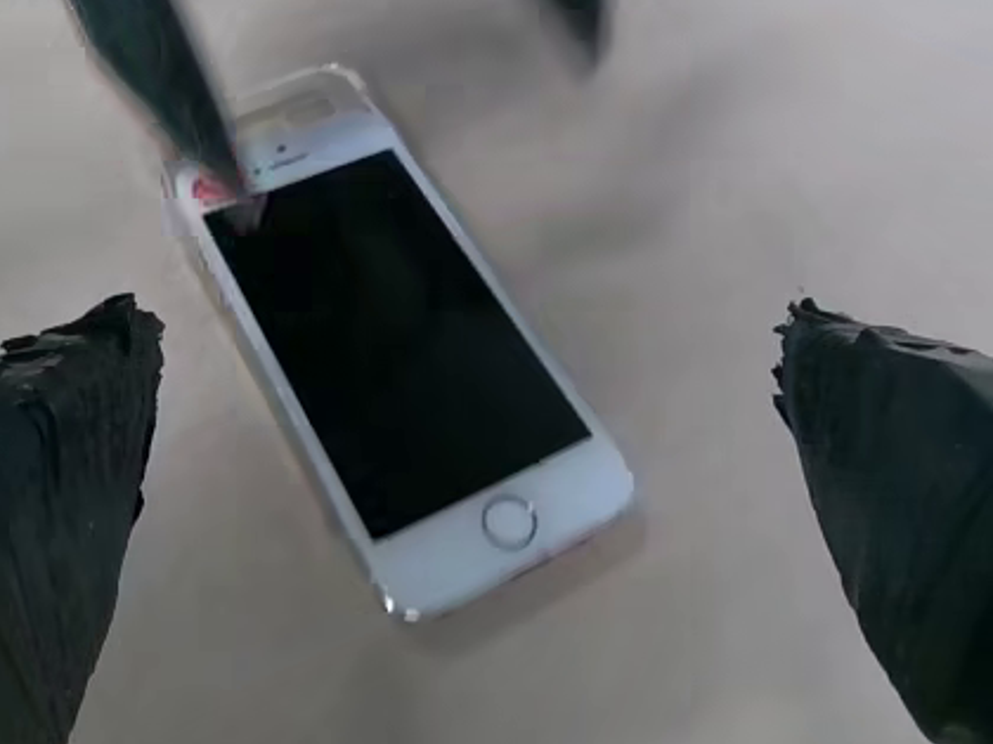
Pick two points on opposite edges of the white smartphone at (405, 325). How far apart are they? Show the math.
Real size ≈ 5.8 cm
Edges: (272, 400), (492, 276)
Apparent size = √((492 − 272)² + (400 − 276)²) = 253 px
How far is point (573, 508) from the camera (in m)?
0.189
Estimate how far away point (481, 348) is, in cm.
20.7
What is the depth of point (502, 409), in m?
0.200
